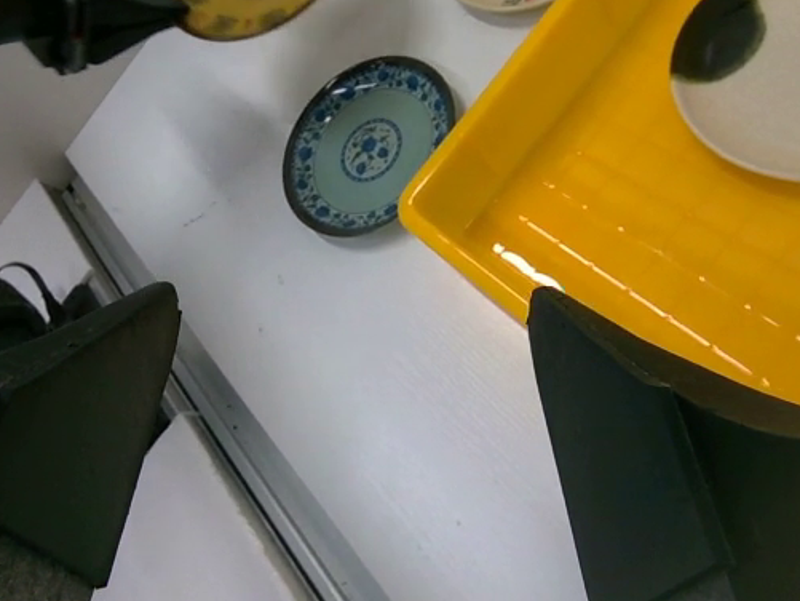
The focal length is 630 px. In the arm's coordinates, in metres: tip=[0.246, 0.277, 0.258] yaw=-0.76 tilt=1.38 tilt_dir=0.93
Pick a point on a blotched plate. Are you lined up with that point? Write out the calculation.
Blotched plate: pixel (792, 63)
Spot straight below the gripper: (598, 432)
Error right in the picture ≈ 0.138 m
Error up in the picture ≈ 0.185 m
Picture right, in the arm's axes = (cos(yaw), sin(yaw)) = (cos(-0.76), sin(-0.76)) = (0.725, -0.689)
Picture up, in the arm's axes = (-sin(yaw), cos(yaw)) = (0.689, 0.725)
Move = error right * picture right + error up * picture up = 0.138 * (0.725, -0.689) + 0.185 * (0.689, 0.725) = (0.228, 0.039) m
Target = tip + move = (0.246, 0.277) + (0.228, 0.039) = (0.474, 0.316) m
Distance to move = sqrt(0.228^2 + 0.039^2) = 0.231 m
Lined up (within 0.02 m)? 0.231 >= 0.02, so no
